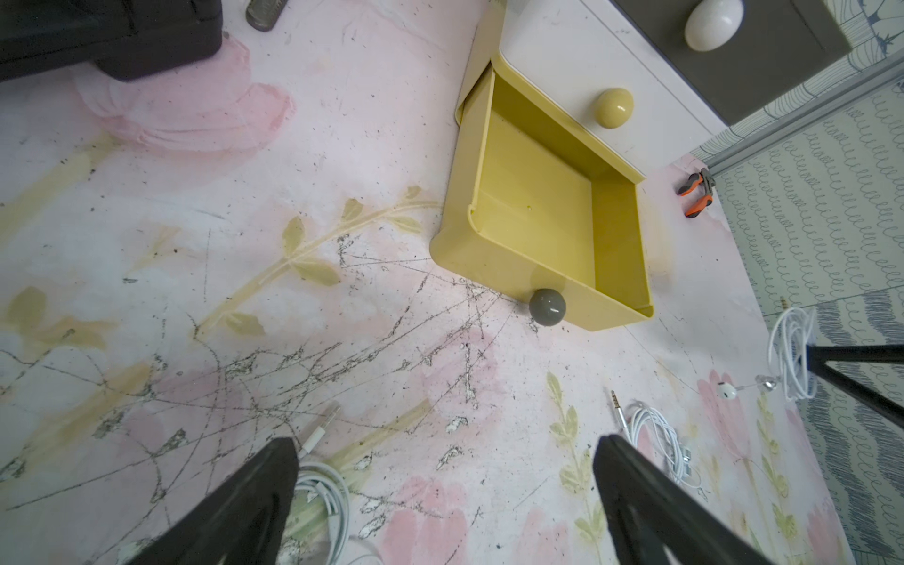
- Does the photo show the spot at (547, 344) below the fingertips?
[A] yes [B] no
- [B] no
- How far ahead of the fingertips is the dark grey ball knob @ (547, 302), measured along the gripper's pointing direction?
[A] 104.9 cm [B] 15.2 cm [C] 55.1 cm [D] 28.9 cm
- [B] 15.2 cm
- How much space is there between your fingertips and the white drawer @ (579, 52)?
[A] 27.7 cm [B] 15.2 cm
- [A] 27.7 cm
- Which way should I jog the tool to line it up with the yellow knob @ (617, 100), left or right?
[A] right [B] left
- [A] right
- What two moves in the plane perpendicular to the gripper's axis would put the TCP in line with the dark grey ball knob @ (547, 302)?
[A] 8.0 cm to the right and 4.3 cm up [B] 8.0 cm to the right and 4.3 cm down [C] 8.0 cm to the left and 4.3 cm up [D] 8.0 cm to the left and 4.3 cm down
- [B] 8.0 cm to the right and 4.3 cm down
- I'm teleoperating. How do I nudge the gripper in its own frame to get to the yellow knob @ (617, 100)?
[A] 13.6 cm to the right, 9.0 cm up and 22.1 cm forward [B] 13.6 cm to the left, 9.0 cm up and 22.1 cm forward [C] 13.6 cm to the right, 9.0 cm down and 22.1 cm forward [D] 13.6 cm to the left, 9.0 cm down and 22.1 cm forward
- [A] 13.6 cm to the right, 9.0 cm up and 22.1 cm forward
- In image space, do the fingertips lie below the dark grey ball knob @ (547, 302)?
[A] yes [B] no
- [A] yes
